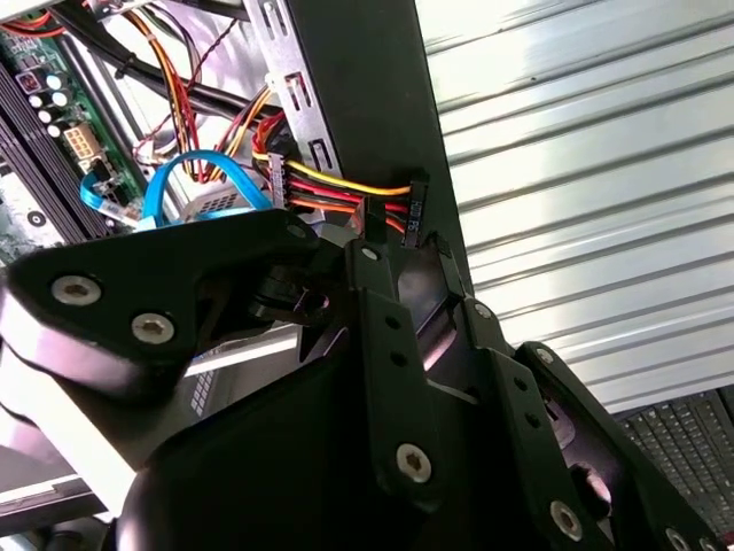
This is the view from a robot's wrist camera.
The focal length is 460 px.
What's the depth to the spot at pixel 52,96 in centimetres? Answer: 27.5
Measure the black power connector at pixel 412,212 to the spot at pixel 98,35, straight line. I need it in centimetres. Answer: 18.6
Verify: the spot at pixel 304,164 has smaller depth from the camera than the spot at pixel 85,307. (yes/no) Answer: no
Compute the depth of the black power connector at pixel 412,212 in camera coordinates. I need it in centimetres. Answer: 15.2
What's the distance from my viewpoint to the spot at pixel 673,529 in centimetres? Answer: 7.9
